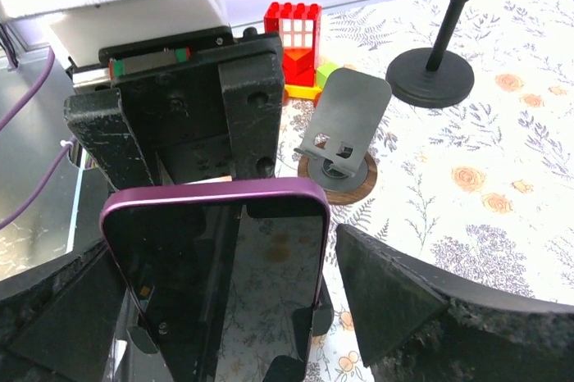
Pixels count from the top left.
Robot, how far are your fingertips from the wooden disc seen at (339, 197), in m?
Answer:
0.286 meters away.
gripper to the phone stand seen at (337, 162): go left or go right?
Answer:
Right, that's it.
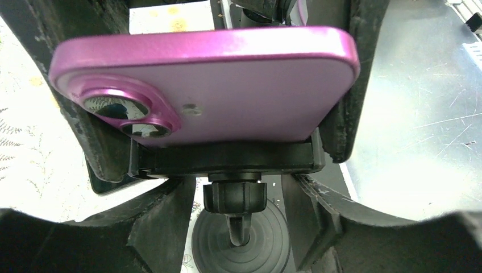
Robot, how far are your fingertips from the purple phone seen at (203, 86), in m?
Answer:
0.098 meters away.
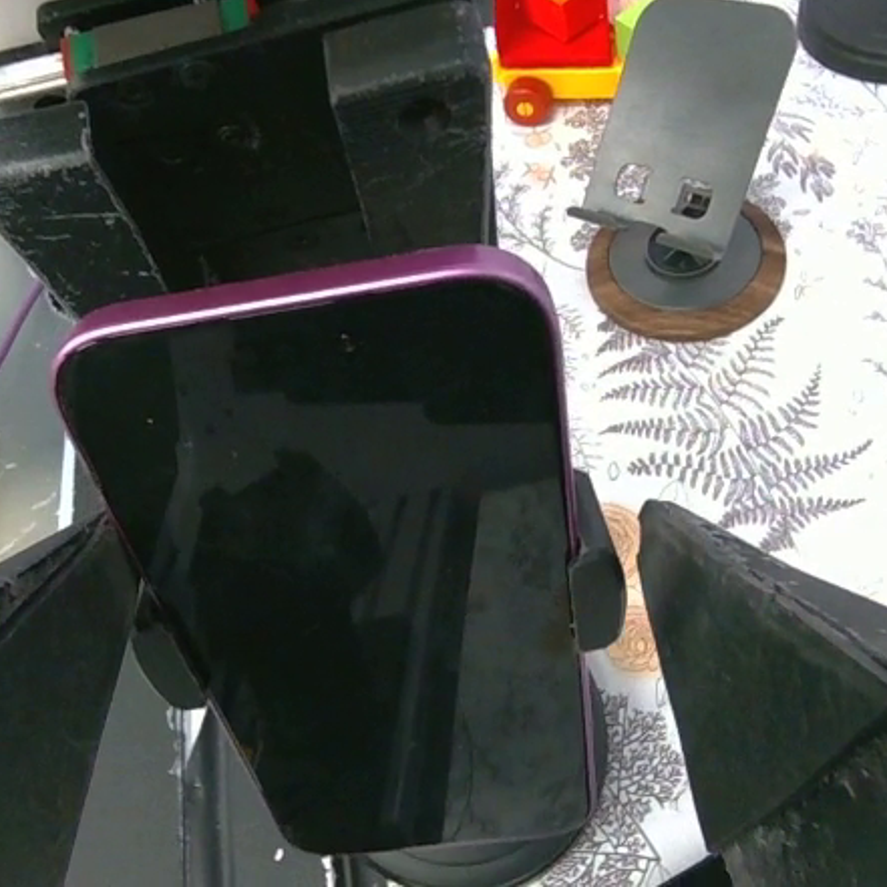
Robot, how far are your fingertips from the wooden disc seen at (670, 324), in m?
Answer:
0.298 meters away.
